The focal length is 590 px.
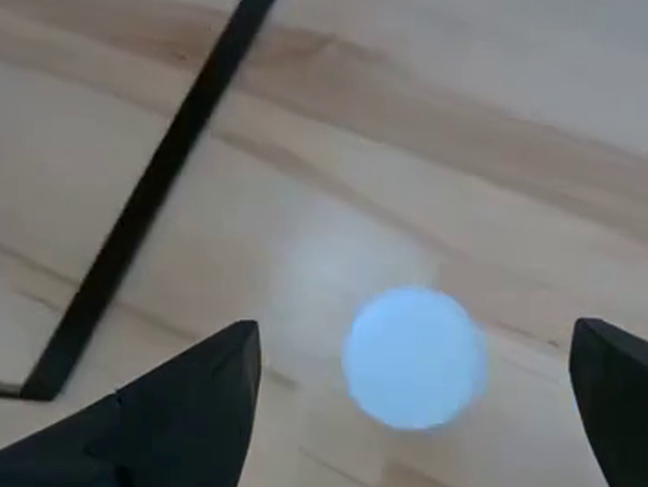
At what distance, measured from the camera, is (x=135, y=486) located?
0.060 meters

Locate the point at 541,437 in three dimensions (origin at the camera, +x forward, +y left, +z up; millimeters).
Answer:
(155, -59, -52)

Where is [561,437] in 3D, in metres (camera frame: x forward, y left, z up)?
(0.154, -0.064, -0.052)

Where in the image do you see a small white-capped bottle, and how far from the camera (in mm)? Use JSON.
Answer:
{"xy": [412, 357], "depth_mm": 106}

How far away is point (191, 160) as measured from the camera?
0.641 feet

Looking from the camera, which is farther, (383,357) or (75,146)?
(75,146)

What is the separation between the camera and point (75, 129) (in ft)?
0.673

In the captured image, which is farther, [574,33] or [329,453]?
[574,33]

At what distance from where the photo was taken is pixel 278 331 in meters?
0.174

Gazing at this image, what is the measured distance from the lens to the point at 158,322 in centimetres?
18.0

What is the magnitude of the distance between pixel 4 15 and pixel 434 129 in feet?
0.545

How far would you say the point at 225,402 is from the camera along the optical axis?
85 mm

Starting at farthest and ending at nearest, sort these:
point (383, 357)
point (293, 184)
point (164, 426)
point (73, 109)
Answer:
point (73, 109) → point (293, 184) → point (383, 357) → point (164, 426)

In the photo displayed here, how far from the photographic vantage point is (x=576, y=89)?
18.4 cm

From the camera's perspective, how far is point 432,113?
0.188 m

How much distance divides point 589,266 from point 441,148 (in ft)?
0.187

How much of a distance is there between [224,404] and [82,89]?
16.3cm

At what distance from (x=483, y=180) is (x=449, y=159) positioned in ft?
0.042
